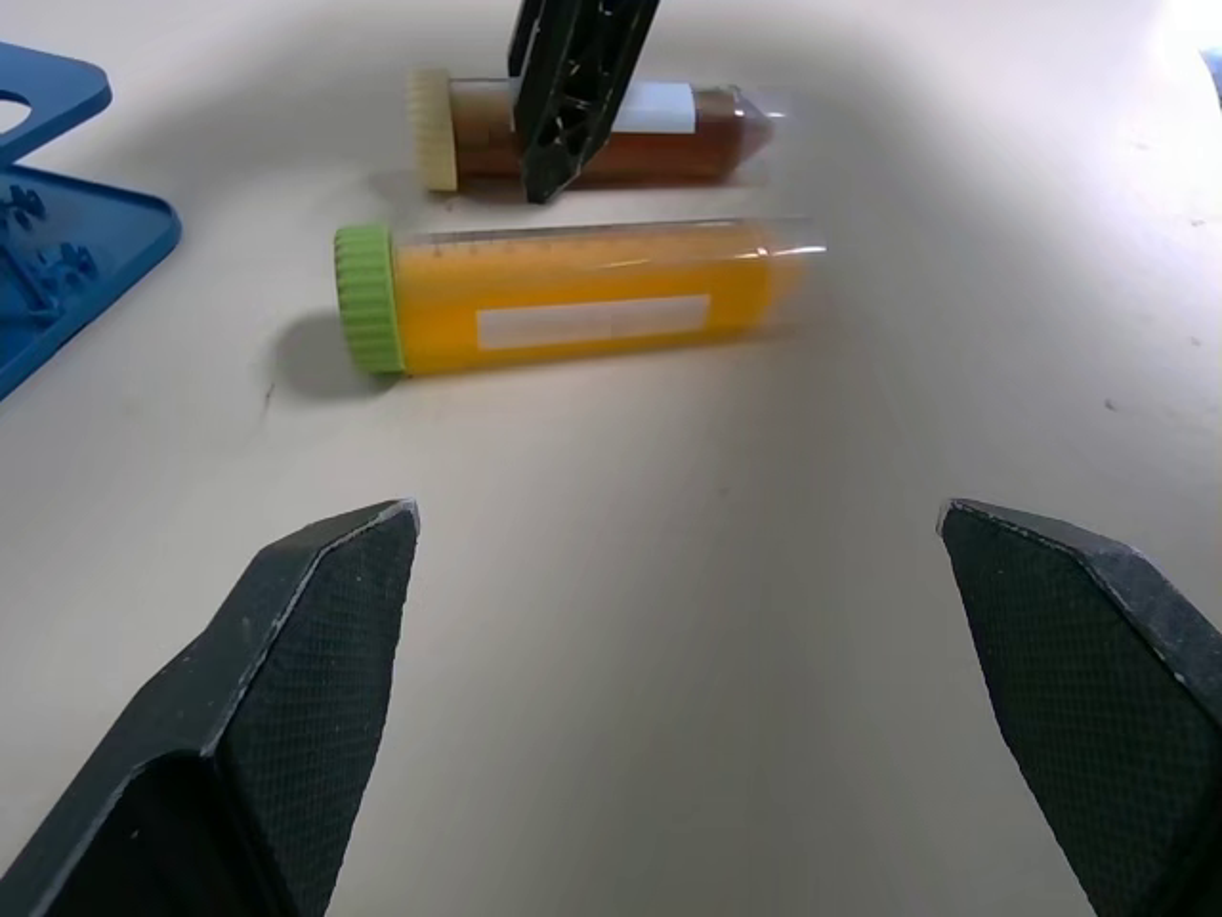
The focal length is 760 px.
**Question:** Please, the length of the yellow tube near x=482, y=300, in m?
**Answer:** 0.105 meters

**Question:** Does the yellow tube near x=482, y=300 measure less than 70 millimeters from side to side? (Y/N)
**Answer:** Y

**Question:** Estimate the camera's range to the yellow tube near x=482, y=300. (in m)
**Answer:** 0.171 meters

